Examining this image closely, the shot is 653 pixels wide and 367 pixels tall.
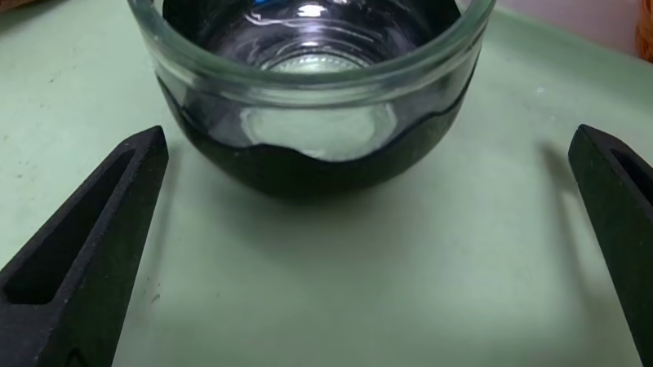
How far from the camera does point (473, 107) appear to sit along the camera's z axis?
0.149 m

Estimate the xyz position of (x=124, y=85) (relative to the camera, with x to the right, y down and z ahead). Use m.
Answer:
(-0.059, -0.029, 0.154)

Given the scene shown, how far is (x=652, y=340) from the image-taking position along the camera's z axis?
0.088 meters

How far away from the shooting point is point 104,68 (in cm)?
15.7

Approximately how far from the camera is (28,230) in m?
0.128

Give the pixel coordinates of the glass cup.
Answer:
[312,32]

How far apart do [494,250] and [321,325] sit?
4.5 centimetres

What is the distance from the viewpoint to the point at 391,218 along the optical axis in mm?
131

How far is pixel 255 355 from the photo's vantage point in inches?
4.45

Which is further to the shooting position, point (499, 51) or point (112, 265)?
point (499, 51)

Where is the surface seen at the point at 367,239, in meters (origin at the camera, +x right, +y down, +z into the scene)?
(0.010, 0.013, 0.128)

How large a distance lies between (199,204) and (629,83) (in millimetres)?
122

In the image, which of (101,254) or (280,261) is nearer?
(101,254)

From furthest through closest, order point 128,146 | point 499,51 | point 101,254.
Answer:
1. point 499,51
2. point 128,146
3. point 101,254

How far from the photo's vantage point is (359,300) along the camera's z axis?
0.120 meters

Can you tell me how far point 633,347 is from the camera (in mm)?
114

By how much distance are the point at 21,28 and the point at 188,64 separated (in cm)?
11.6

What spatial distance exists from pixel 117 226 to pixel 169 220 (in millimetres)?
40
